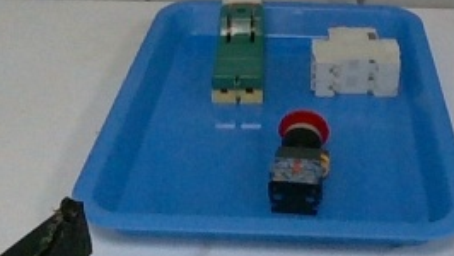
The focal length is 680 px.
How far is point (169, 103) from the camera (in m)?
0.600
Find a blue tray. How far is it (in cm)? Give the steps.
Position in the image: (176, 166)
Opposite edges: (109, 115), (452, 128)
Apparent span = √((452 − 109)² + (128 − 115)²) = 343 px
Real span ≈ 26.4 cm
Depth = focal length × real span ÷ apparent span = 680 × 26.4 ÷ 343 = 52.3 cm
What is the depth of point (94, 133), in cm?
56.3
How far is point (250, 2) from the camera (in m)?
0.662
